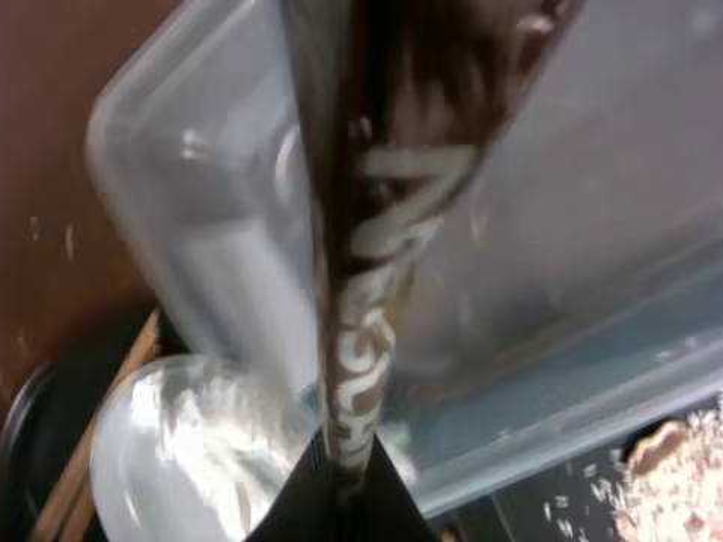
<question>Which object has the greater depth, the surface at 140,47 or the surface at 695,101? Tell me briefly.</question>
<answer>That would be the surface at 140,47.</answer>
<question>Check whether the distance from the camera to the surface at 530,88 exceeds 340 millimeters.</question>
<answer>No</answer>
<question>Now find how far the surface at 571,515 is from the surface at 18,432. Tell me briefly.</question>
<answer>Roughly 364 millimeters in a straight line.</answer>
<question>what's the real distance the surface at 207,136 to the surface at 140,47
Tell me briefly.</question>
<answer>approx 112 millimeters</answer>
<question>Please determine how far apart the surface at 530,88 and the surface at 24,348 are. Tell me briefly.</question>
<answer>About 375 millimeters apart.</answer>
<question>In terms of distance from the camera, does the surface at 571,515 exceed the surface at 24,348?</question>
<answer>No</answer>
